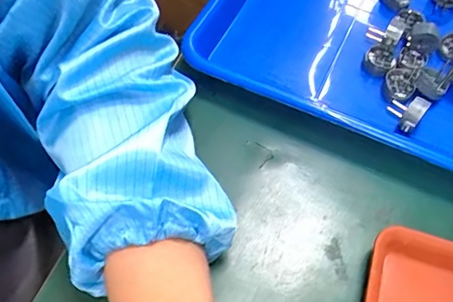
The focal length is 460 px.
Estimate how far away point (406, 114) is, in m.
0.367
